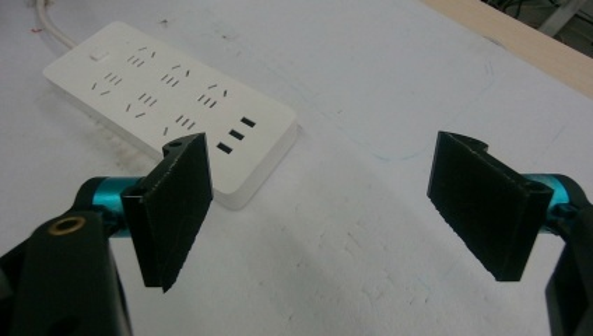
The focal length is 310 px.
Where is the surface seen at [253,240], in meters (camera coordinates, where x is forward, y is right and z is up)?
(0.218, -0.030, -0.052)

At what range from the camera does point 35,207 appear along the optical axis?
23.1 centimetres

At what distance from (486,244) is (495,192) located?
0.015m

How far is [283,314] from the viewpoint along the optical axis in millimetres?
195

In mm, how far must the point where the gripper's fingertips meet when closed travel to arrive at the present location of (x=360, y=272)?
120

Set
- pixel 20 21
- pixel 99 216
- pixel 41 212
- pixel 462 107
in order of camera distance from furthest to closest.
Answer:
pixel 20 21 > pixel 462 107 > pixel 41 212 > pixel 99 216

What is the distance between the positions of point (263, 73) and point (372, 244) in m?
0.190

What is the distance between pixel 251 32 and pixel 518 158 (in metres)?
0.283

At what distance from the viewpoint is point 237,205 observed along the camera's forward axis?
0.731 feet

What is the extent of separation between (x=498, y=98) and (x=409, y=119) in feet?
0.304

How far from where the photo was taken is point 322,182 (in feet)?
0.790

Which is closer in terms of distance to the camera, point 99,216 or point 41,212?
point 99,216

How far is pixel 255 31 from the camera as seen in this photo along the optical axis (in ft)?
1.086

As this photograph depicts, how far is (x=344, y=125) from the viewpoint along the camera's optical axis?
0.880 ft

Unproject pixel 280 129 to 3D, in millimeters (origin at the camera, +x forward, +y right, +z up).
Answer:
(229, -12, 29)

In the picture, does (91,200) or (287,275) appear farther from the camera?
(287,275)

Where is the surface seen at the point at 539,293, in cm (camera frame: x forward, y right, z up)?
(20.1, 16.2, -8.4)

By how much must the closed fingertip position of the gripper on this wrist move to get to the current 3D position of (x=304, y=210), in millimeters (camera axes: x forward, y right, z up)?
(117, -3, -26)

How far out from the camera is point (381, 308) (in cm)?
19.6

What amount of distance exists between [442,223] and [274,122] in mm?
146

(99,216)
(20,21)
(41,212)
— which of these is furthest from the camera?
(20,21)

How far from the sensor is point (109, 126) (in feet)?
0.847

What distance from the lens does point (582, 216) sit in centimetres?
7.0

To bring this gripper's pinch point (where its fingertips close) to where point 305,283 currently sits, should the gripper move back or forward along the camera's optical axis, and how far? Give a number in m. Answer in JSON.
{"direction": "forward", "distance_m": 0.092}

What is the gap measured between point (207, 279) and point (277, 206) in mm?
70

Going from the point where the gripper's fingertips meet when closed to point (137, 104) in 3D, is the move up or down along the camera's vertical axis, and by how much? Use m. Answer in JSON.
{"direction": "up", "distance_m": 0.057}

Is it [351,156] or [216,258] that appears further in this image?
[351,156]
